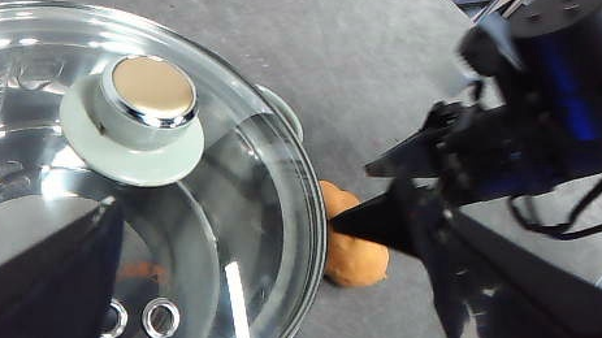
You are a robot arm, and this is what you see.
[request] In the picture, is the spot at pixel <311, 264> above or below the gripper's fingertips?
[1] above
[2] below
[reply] 2
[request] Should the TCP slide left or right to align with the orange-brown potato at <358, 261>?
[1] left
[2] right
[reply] 2
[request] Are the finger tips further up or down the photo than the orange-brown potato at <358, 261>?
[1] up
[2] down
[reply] 1
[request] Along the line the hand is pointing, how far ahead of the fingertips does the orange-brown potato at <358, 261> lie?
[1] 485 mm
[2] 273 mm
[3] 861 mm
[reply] 2
